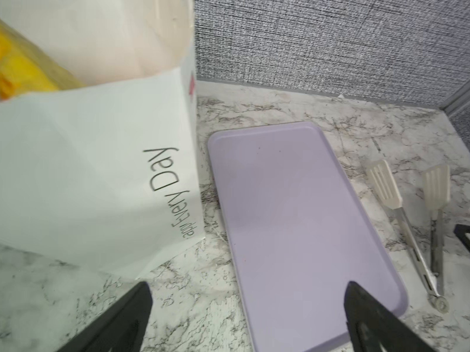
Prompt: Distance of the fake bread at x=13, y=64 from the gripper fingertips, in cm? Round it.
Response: 18 cm

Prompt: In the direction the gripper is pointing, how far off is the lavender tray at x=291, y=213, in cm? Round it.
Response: 24 cm

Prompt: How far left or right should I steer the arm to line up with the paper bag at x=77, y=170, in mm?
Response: left: 84 mm

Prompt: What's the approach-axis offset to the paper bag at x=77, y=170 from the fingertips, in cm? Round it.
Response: 3 cm

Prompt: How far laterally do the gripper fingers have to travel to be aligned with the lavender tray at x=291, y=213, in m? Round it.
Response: right: 0.09 m

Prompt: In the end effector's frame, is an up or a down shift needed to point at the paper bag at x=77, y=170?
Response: up

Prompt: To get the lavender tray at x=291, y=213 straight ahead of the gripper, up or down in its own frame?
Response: down

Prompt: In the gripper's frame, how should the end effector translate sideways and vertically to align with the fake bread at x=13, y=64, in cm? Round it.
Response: left: 14 cm, then up: 9 cm

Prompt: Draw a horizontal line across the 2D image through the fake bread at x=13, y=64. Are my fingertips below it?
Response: yes

